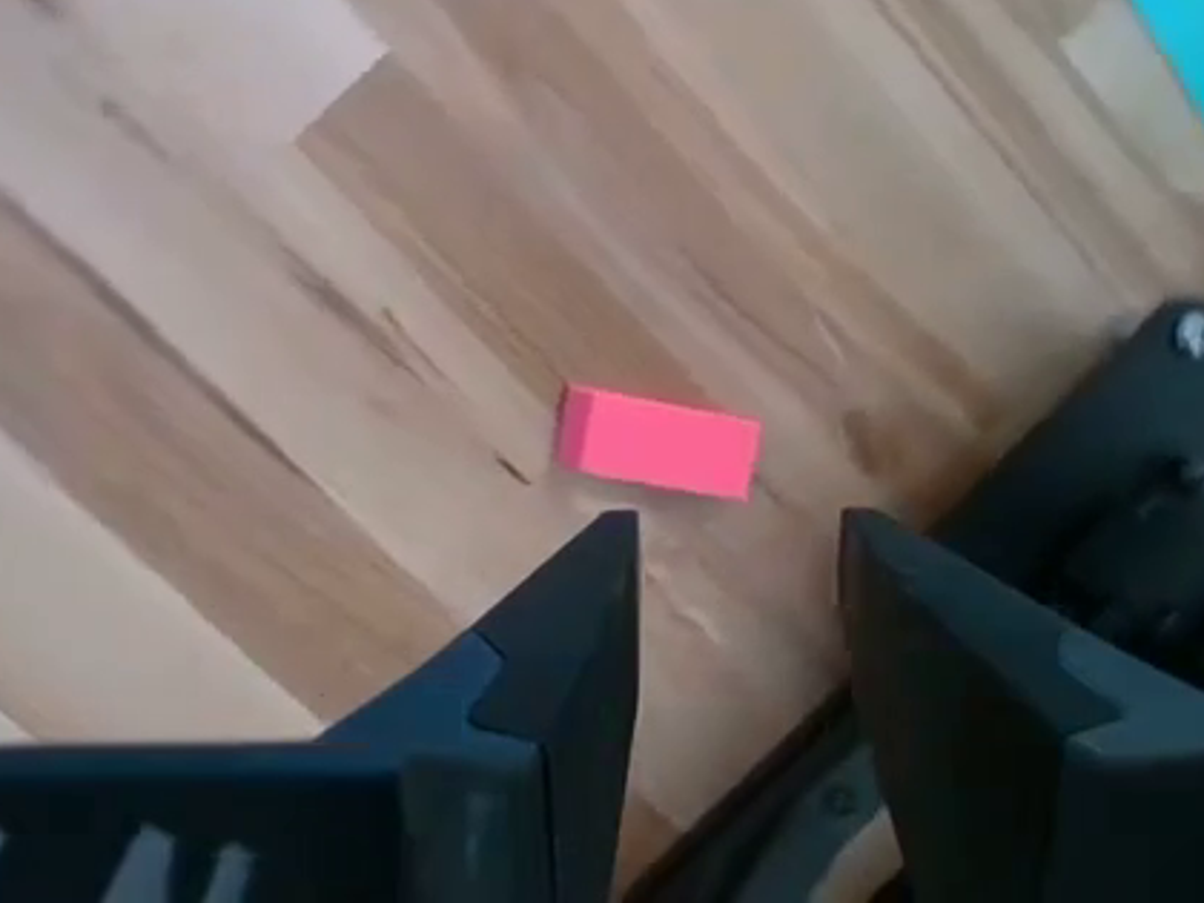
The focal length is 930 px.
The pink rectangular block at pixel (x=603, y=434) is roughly 22mm across.
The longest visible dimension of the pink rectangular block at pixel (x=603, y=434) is 52mm.
